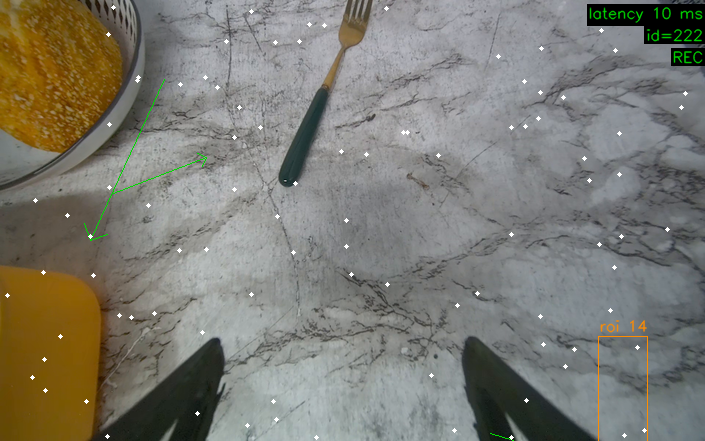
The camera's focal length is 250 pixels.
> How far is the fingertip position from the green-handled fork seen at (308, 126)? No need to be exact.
Something like 160 millimeters.
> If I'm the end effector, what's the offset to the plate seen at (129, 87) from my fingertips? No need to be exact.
About 168 millimeters left, 84 millimeters up and 148 millimeters forward.
